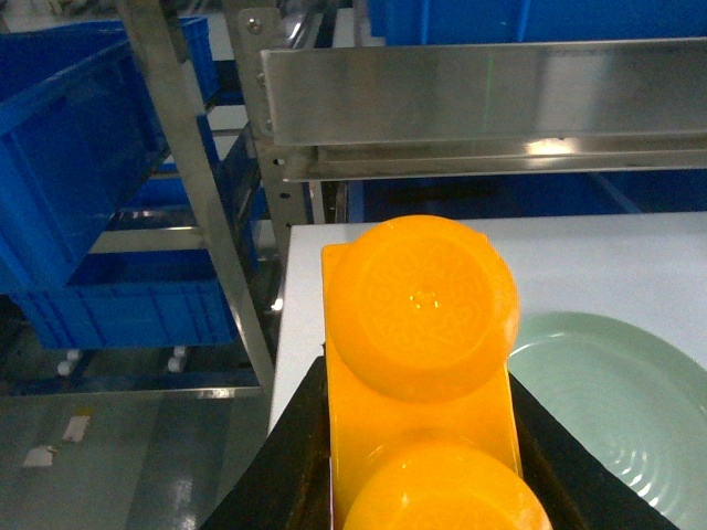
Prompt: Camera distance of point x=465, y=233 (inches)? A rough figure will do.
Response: About 3 inches.

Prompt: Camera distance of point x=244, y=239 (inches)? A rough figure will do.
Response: About 24 inches.

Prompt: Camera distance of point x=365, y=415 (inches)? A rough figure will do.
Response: About 3 inches.

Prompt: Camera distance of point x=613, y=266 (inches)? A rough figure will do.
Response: About 16 inches.

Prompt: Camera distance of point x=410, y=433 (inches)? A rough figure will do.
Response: About 3 inches.

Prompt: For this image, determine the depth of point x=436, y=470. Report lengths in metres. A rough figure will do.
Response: About 0.06 metres.

